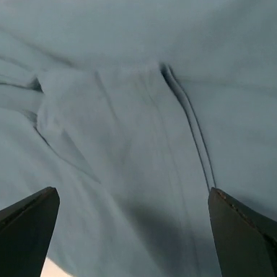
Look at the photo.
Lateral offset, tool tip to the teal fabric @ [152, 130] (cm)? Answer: right by 1.1cm
